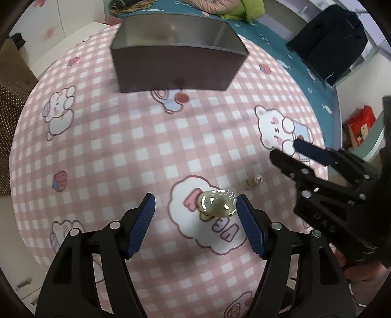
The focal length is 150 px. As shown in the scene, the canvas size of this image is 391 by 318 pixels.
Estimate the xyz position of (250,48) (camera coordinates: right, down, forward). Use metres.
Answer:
(0.118, -0.235, 0.246)

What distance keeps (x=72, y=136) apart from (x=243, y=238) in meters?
0.225

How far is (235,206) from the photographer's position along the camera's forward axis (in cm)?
14.5

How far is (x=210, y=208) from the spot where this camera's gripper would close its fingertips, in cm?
2.1

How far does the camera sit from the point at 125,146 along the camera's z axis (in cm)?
14.1

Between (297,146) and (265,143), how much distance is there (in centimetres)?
4.4

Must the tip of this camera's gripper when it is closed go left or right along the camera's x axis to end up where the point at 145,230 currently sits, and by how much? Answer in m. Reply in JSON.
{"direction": "left", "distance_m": 0.035}

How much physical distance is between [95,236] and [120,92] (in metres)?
0.158

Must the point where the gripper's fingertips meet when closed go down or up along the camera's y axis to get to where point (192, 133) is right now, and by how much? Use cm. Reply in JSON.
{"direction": "up", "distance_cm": 6.1}

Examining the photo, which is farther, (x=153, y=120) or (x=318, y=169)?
(x=318, y=169)

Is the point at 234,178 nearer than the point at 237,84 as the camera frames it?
Yes

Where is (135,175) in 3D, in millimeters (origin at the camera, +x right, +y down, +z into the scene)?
(-59, 18, 136)

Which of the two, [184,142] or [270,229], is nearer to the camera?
[270,229]

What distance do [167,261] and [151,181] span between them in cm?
8.2

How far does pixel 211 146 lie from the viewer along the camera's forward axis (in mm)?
162

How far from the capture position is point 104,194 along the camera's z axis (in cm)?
12.4

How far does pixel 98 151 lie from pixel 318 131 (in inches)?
14.42

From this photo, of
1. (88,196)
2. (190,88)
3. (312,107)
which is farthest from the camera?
(312,107)

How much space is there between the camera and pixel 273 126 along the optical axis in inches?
7.62

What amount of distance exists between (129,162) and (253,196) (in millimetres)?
139

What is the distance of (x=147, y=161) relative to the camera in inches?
5.62

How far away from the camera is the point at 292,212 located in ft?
0.545

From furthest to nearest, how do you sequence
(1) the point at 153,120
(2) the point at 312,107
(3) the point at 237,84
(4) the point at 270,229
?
1. (2) the point at 312,107
2. (3) the point at 237,84
3. (1) the point at 153,120
4. (4) the point at 270,229

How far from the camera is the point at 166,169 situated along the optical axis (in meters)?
0.145

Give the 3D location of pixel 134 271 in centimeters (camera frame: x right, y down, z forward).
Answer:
(-6.2, 11.4, 10.9)

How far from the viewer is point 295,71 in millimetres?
791

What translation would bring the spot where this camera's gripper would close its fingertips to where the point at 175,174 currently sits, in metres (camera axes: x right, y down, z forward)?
(-0.020, -0.018, 0.015)
